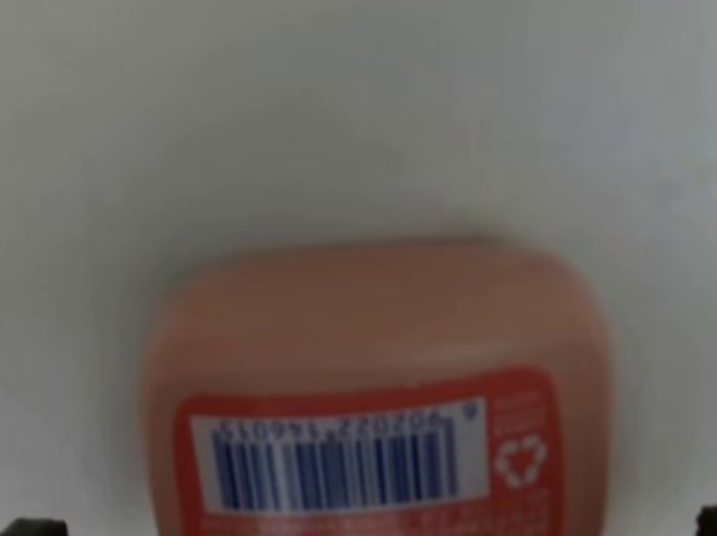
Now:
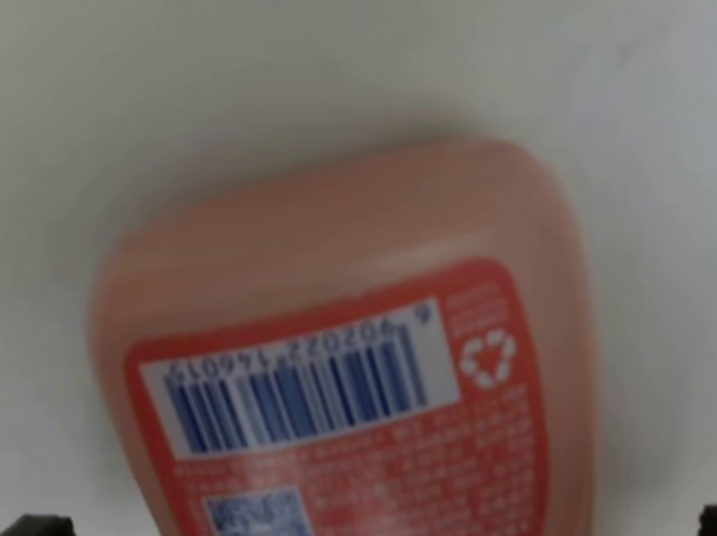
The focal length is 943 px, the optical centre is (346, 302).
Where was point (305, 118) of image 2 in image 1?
[359, 195]
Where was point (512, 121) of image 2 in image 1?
[551, 231]
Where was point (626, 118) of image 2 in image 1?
[654, 247]
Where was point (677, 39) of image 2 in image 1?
[713, 184]
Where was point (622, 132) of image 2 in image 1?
[649, 259]
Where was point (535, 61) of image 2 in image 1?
[582, 181]
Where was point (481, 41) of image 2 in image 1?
[536, 154]
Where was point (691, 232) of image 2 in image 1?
[695, 360]
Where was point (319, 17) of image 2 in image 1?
[391, 106]
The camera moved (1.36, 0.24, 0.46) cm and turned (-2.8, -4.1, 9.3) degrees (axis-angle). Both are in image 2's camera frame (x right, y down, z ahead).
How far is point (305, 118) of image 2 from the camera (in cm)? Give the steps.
Same point in image 1: (359, 195)
Lens distortion: small
Without the rotation = (359, 195) rotated by (2.8, 4.1, -9.3) degrees = (405, 142)
Shift in x = 405 - 305 = 100 px
Pixels from centre = 405 - 346 = 59 px
Depth = (focal length * move right - pixels from centre * move ahead) / shift = (943 * 1.36 - 59 * 0.46) / 100 = (1282.48 - 27.14) / 100 = 1255.34 / 100 = 12.6 cm
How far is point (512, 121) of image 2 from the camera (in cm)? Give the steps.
Same point in image 1: (551, 231)
Lens distortion: small
Without the rotation = (551, 231) rotated by (2.8, 4.1, -9.3) degrees = (606, 144)
Shift in x = 606 - 512 = 94 px
Pixels from centre = 606 - 346 = 260 px
Depth = (focal length * move right - pixels from centre * move ahead) / shift = (943 * 1.36 - 260 * 0.46) / 94 = (1282.48 - 119.6) / 94 = 1162.88 / 94 = 12.4 cm
